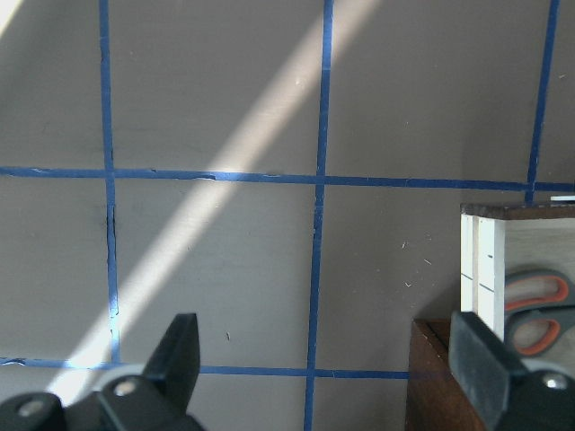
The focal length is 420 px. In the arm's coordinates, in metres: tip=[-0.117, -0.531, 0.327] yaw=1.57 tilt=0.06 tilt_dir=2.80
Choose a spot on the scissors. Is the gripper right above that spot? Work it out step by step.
Scissors: at (540, 296)
Where the gripper would land: (306, 205)
Error right in the picture ≈ 0.201 m
Error up in the picture ≈ -0.068 m
Picture right, in the arm's axes = (cos(yaw), sin(yaw)) = (cos(1.57), sin(1.57)) = (0.001, 1.000)
Picture up, in the arm's axes = (-sin(yaw), cos(yaw)) = (-1.000, 0.001)
Move = error right × picture right + error up × picture up = 0.201 × (0.001, 1.000) + (-0.068) × (-1.000, 0.001) = (0.068, 0.201) m
New position = tip + move = (-0.117, -0.531) + (0.068, 0.201) = (-0.049, -0.330) m
Length of the move = √(0.068² + 0.201²) = 0.212 m
Lined up (within 0.02 m)? 0.212 ≥ 0.02, so no
